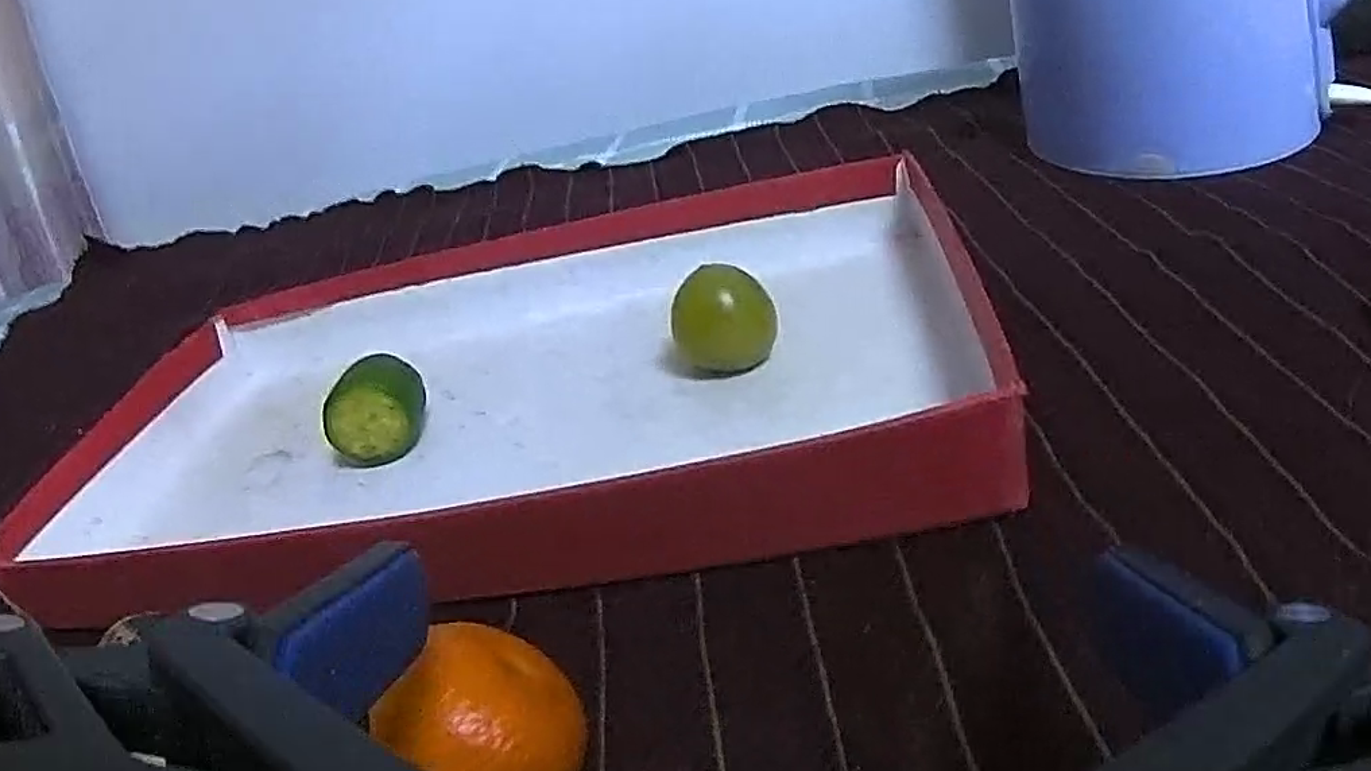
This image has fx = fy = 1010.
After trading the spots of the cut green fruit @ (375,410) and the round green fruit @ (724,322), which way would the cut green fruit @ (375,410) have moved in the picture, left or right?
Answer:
right
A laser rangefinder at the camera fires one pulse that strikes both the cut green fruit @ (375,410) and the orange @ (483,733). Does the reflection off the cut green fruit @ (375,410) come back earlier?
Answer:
no
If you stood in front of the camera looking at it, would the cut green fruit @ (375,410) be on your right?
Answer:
yes
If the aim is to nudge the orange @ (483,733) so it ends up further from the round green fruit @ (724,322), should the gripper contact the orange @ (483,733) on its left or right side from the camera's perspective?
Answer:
right
